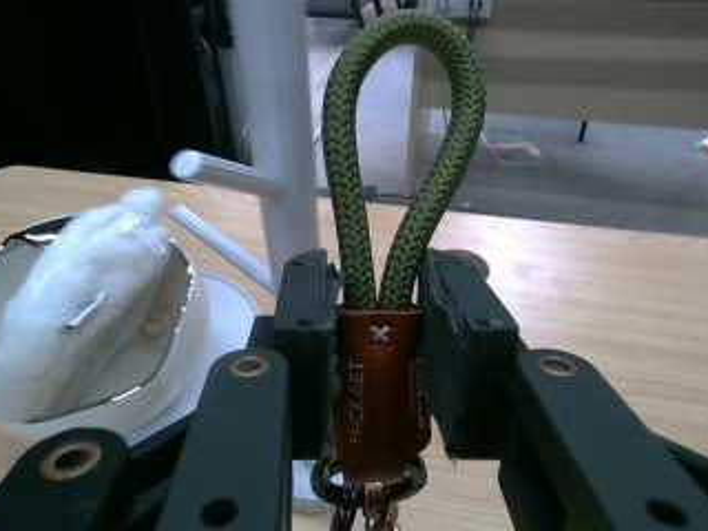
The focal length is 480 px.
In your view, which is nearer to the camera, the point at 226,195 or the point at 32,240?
the point at 32,240

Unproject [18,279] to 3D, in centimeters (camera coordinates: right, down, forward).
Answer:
(-19.9, 0.9, 27.6)

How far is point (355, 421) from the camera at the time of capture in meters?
0.090

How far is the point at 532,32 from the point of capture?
127.0cm

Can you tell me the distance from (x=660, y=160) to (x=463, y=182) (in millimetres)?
790

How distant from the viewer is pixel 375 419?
90 mm

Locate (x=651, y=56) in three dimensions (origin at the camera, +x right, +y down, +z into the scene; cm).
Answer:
(77.0, -54.3, 126.8)

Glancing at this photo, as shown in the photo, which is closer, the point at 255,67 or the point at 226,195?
the point at 255,67

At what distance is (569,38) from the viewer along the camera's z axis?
126.8 centimetres

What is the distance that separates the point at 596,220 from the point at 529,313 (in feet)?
4.506

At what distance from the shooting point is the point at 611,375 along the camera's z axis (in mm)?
328

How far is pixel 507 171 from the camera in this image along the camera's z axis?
71.39 inches

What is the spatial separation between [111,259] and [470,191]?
160.0 centimetres

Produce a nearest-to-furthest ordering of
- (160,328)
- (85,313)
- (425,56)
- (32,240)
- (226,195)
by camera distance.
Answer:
(85,313) < (32,240) < (160,328) < (226,195) < (425,56)

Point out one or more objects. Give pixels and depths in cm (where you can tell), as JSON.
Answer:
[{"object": "green cord keychain", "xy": [399, 144]}, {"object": "white stand", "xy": [271, 133], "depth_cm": 14.4}]

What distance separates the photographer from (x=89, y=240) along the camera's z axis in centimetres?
21.5

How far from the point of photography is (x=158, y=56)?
1283 millimetres
